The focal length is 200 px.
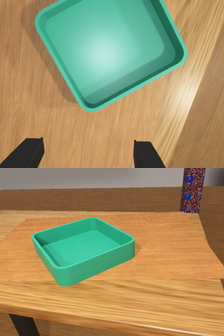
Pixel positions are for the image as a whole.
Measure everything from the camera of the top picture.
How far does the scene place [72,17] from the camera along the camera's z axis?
0.40 metres

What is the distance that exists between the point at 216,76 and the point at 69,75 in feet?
3.91

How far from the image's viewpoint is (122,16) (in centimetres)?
40.2

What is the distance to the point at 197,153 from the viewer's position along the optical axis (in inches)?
53.83

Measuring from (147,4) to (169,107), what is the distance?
0.704ft

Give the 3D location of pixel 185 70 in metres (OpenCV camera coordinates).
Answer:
(0.152, -0.029, 0.424)

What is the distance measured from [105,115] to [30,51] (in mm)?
199

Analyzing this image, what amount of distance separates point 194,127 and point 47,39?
1.24 meters

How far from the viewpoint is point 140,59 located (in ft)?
1.35

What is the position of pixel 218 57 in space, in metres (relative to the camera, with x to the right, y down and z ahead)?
(0.680, -0.170, 1.305)

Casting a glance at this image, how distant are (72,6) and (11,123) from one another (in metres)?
0.27

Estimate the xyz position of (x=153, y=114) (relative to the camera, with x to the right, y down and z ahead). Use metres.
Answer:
(0.087, 0.064, 0.430)

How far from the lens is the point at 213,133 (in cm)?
135.8

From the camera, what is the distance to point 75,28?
39.9 cm

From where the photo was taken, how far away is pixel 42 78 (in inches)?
16.13

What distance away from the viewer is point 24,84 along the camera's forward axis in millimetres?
409

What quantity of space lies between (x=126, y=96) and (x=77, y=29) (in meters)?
0.17

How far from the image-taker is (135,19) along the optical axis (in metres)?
0.40
